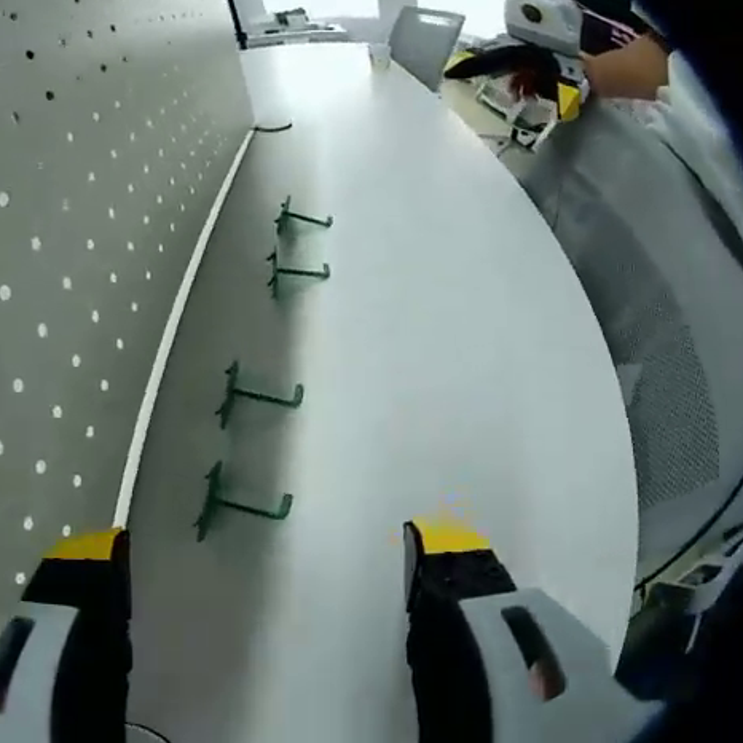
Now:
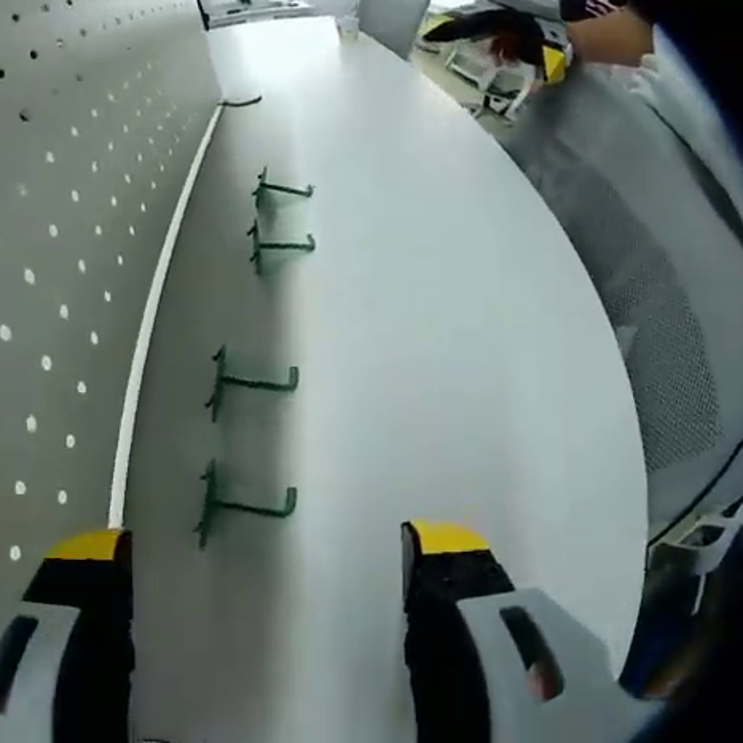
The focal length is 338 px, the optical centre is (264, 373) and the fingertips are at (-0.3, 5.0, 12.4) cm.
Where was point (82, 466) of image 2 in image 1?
[99, 457]
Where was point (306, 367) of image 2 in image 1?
[313, 383]
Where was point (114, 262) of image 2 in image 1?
[142, 276]
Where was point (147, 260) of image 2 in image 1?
[172, 278]
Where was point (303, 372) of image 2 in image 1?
[309, 388]
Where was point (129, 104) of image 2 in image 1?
[166, 130]
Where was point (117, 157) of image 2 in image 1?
[152, 179]
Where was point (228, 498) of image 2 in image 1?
[229, 498]
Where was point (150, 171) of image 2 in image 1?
[181, 194]
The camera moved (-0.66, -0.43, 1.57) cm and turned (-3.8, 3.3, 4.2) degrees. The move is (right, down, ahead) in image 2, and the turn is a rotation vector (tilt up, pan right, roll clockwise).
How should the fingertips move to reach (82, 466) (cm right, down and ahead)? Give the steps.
Match in image 1: (99, 457)
Lens distortion: large, but it has little effect on this depth
Corrected for the turn = (99, 457) rotated by (3.8, -3.3, -4.2) degrees = (83, 448)
Parallax in y = 448 - 466 = -18 px
Pixels from centre = 448 - 373 = 75 px
Depth = (focal length * move down - pixels from centre * move ahead) / parallax = (338 * (-0.43) - 75 * 1.57) / (-18) = (-145.34 - 117.75) / (-18) = -263.09 / (-18) = 14.6 cm
Right of the camera ≈ -9.1 cm
Down from the camera ≈ 4.6 cm
Offset = (right, down, depth) - fingertips = (-9.1, 4.6, 14.6) - (-0.3, 5.0, 12.4) = (-8.8, -0.4, 2.2) cm
Is that point where the fingertips would close? no
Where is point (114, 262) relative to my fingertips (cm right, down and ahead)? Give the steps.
Match in image 1: (142, 276)
Lens distortion: too large to triangulate
Depth ≈ 16.8 cm
Right of the camera ≈ -8.4 cm
Down from the camera ≈ -6.2 cm
Offset = (right, down, depth) - fingertips = (-8.4, -6.2, 16.8) - (-0.3, 5.0, 12.4) = (-8.1, -11.2, 4.4) cm
Is that point where the fingertips would close? no
